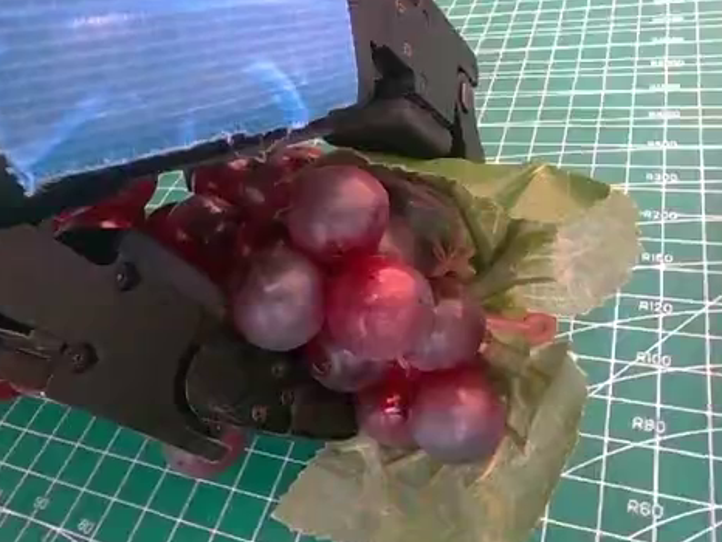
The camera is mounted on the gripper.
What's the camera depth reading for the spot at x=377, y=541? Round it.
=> about 11 cm
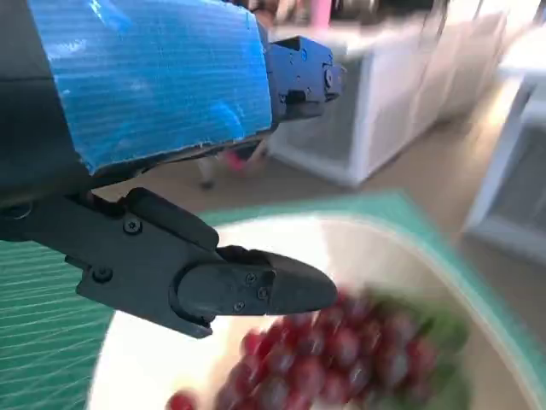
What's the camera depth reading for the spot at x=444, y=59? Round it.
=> about 168 cm
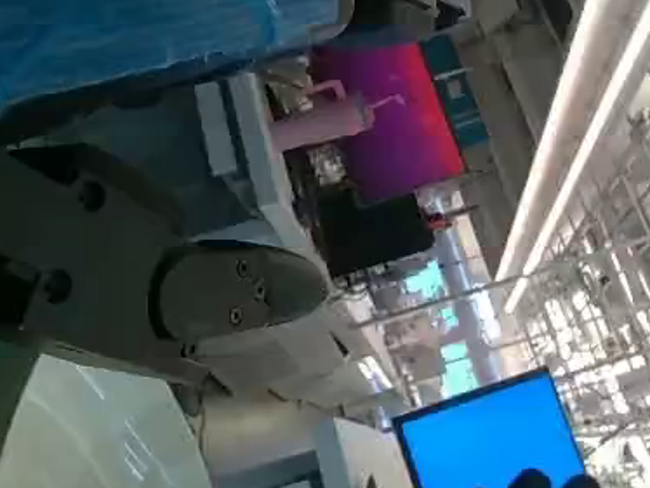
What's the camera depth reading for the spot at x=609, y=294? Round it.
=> about 537 cm
